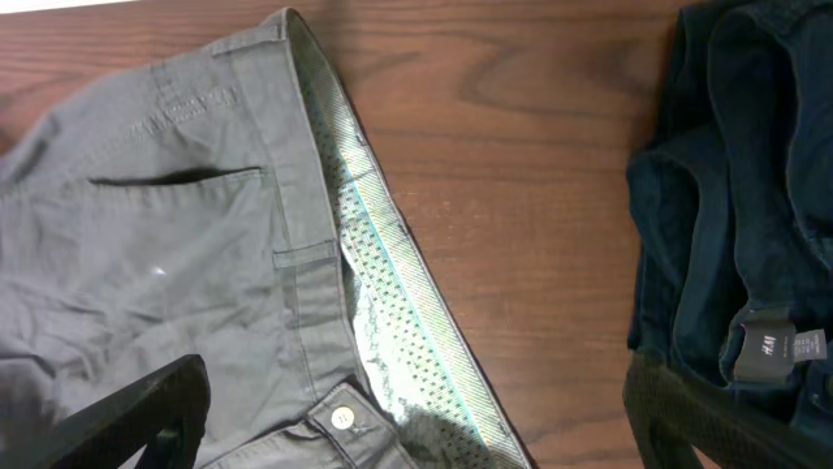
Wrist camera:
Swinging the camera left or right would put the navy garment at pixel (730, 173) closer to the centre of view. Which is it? right
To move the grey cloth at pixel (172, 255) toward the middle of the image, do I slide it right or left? right
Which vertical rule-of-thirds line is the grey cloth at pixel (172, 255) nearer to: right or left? left
